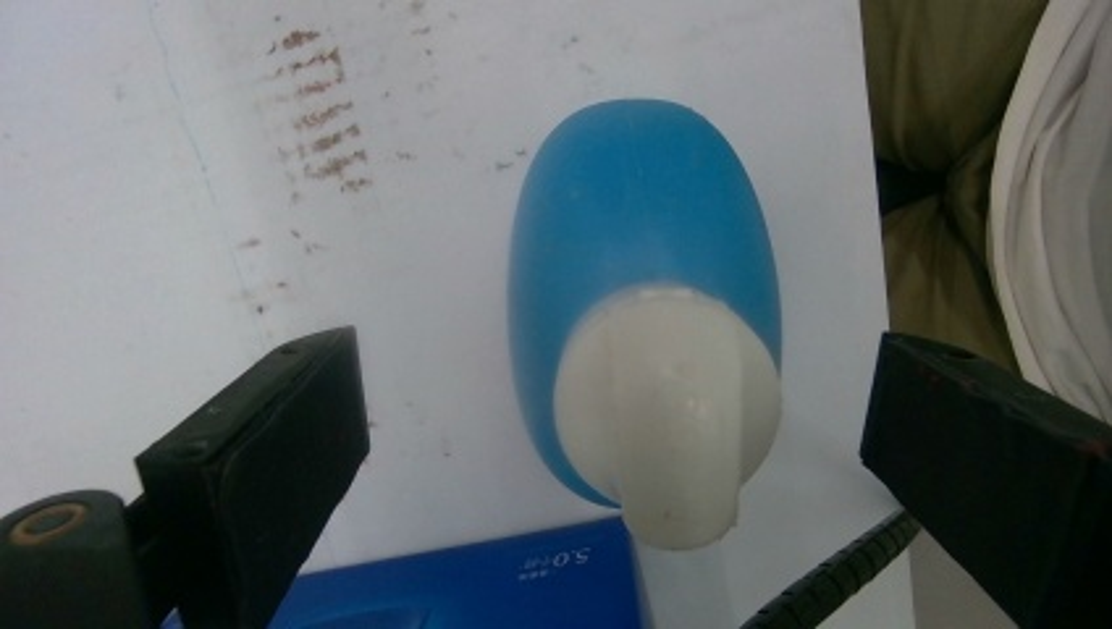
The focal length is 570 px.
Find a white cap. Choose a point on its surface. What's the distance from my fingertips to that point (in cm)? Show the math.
Where the fingertips would meet: pixel (604, 354), depth: about 11.4 cm
White cap: pixel (664, 378), depth: about 7.1 cm
Ahead = object depth - fingertip depth = 7.1 - 11.4 = -4.3 cm
Right of the fingertips: about 0.4 cm
Down from the fingertips: about 0.0 cm
Total distance = sqrt(ahead^2 + right^2 + down^2) = sqrt((-4.3)^2 + 0.4^2 + 0.0^2) = 4.3 cm
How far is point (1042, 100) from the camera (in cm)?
31.0
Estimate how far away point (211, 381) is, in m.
0.28
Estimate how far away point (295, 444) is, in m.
0.07
